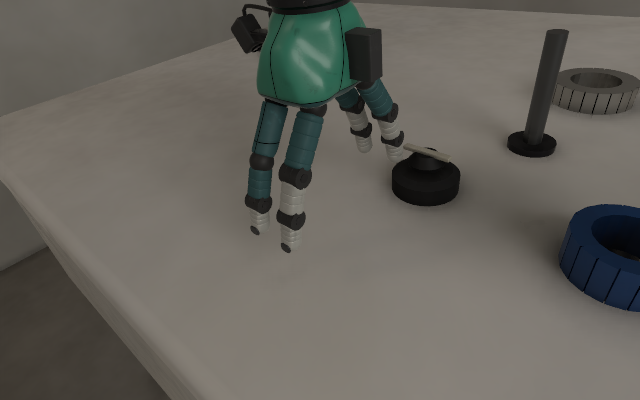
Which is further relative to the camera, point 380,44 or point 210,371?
point 210,371

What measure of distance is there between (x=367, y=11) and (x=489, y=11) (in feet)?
1.105

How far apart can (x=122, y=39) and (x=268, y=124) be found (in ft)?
5.466

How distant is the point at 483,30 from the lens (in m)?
0.882

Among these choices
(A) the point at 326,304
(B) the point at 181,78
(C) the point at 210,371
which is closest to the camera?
(C) the point at 210,371

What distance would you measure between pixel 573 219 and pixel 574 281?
4.8cm

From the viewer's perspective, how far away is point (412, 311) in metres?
0.299

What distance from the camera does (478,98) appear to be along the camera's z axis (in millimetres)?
595

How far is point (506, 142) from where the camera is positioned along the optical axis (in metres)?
0.484

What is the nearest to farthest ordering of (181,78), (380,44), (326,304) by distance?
1. (380,44)
2. (326,304)
3. (181,78)

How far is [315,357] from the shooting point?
0.277 meters

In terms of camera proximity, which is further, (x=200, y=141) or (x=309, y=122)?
(x=200, y=141)

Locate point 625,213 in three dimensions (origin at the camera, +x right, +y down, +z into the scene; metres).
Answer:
(0.240, 0.011, 0.311)

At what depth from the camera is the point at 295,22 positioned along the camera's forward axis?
25.1 centimetres

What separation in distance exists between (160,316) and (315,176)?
0.744ft

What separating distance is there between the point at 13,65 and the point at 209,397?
5.370 feet

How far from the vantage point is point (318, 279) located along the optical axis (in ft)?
1.099

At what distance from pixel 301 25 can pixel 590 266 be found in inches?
10.30

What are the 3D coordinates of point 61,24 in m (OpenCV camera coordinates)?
(-0.957, -0.650, 1.466)

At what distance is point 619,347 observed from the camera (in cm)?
26.0

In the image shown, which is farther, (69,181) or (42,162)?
(42,162)

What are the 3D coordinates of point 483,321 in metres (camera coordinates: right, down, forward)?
(0.118, 0.088, 0.286)

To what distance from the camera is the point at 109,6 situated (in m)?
1.562
